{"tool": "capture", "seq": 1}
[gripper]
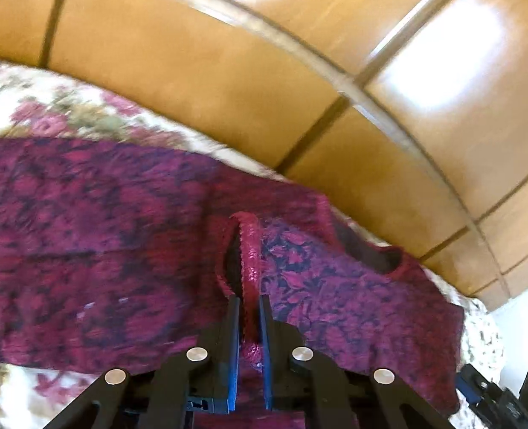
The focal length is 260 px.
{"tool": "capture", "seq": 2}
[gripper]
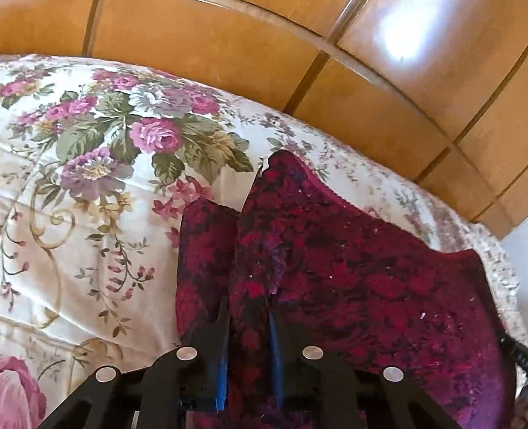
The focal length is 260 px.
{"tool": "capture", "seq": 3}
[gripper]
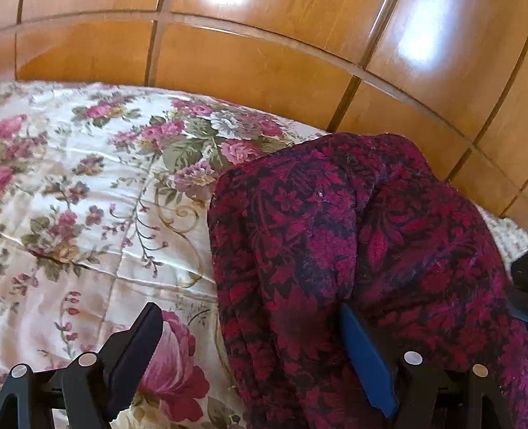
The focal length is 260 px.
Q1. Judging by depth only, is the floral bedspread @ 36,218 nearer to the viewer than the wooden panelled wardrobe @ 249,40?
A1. yes

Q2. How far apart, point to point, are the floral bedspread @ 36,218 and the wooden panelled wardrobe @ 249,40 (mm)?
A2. 471

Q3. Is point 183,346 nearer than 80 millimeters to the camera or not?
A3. no

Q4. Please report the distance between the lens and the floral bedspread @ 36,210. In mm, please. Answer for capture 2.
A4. 140

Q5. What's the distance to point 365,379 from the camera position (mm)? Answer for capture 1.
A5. 67

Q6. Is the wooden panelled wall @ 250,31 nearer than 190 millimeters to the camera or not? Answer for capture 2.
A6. no

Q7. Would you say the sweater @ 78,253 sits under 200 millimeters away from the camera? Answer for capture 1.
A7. yes

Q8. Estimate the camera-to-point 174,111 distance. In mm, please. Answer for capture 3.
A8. 359

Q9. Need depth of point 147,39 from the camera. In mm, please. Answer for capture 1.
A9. 250

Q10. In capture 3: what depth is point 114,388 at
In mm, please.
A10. 54

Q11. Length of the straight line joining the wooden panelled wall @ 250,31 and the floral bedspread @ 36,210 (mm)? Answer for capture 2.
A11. 413

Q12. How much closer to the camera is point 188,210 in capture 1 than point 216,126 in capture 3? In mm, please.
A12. 180

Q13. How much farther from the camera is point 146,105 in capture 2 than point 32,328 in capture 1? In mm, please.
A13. 181

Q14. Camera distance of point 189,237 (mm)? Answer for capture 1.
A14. 168

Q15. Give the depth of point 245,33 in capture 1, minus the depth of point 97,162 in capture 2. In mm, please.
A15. 61

